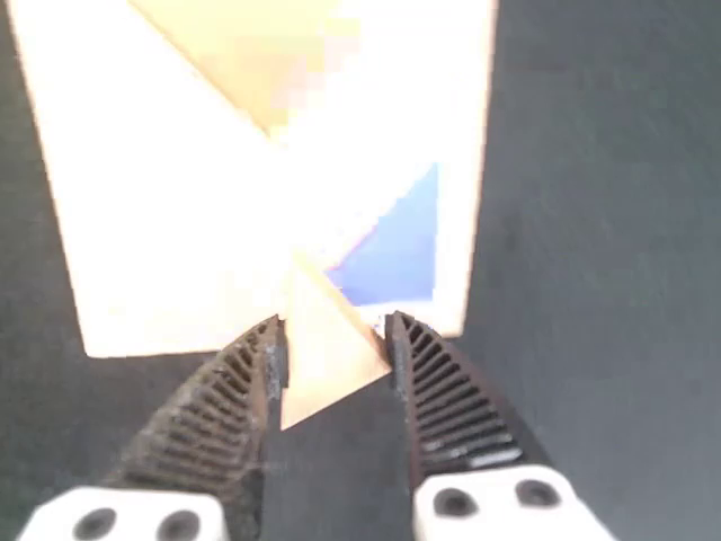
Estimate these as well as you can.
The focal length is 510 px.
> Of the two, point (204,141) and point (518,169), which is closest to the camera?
point (204,141)
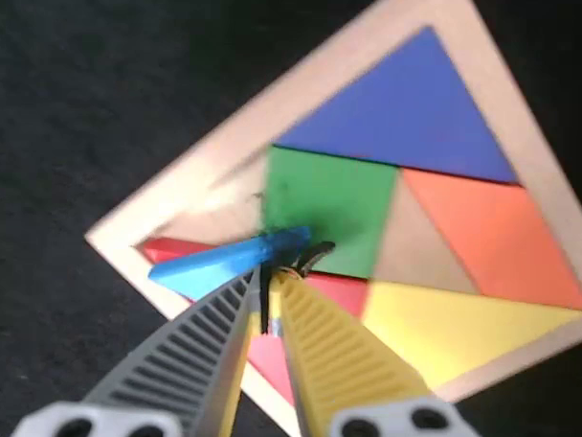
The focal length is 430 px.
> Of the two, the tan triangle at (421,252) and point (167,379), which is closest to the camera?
point (167,379)
